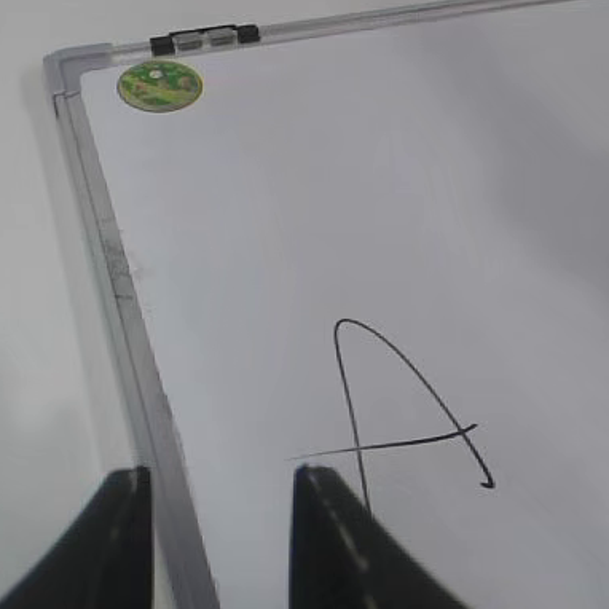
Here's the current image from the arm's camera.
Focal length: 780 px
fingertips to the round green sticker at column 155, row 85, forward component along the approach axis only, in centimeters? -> ~44.3 centimeters
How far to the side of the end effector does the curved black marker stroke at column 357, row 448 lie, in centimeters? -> Right 6.4 centimeters
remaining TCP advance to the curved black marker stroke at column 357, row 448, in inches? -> ~8.1 inches
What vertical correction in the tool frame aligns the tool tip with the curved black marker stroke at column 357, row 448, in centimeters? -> Down 10.7 centimeters
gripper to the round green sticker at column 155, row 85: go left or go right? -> Left
